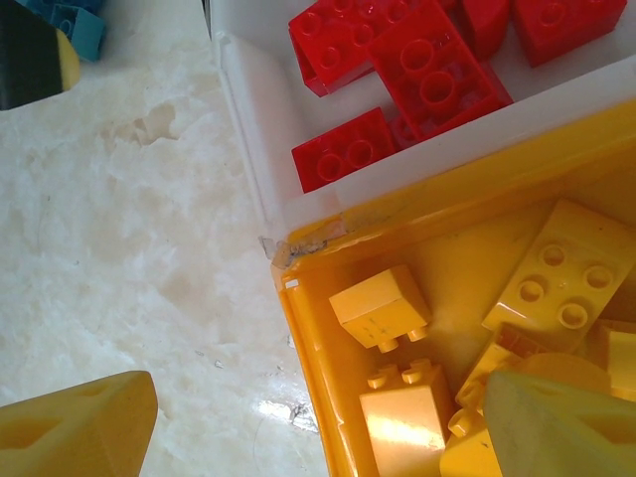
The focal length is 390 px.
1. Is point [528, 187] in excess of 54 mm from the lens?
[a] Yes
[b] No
[a]
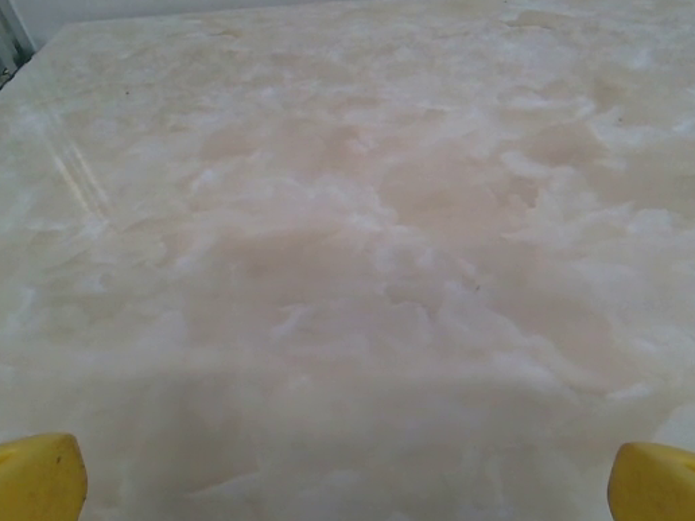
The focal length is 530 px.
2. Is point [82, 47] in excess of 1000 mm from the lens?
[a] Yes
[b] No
[b]
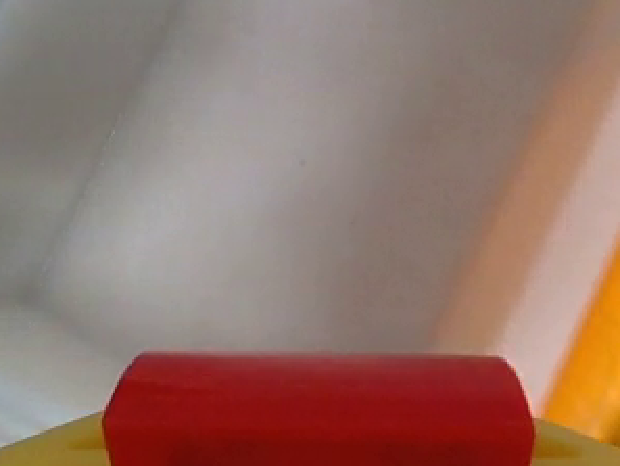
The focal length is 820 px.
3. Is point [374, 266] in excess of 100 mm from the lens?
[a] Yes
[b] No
[a]
